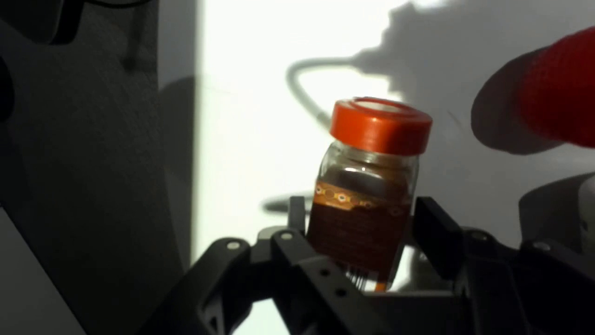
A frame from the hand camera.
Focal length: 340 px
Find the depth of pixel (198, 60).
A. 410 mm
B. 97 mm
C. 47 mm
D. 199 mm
D
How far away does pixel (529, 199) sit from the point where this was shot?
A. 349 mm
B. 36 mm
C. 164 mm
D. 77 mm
C
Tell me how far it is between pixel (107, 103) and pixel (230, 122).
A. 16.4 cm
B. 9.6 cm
B
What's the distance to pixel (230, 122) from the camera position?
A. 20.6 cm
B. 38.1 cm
A
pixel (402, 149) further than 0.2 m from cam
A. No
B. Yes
A
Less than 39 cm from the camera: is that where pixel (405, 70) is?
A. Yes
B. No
A
